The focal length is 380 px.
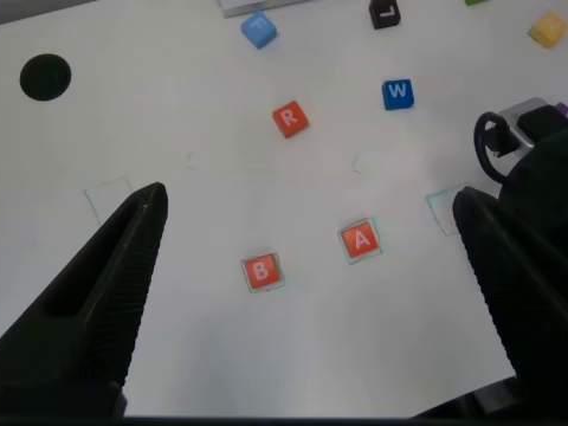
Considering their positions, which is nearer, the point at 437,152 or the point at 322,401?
the point at 322,401

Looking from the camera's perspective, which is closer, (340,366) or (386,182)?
(340,366)

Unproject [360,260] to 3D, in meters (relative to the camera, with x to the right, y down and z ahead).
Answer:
(0.083, 0.052, 0.415)

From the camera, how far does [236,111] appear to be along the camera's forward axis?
1.438ft

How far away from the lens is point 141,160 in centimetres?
42.5

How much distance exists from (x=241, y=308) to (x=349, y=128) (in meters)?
0.23

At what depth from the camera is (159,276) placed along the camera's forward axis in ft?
1.33

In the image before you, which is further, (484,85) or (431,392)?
(484,85)

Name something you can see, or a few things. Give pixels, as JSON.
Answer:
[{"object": "purple block", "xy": [567, 115]}]

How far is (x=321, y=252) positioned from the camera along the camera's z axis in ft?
1.36

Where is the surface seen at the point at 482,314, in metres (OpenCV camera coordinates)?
(0.213, 0.109, 0.411)

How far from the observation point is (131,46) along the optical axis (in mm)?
446

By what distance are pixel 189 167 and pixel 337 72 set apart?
0.20 m

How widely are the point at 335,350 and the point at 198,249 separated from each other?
18.0 centimetres

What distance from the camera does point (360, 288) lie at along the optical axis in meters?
0.41

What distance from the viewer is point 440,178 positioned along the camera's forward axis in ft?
1.43

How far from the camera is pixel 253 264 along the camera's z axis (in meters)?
0.40

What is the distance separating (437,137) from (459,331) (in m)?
0.22
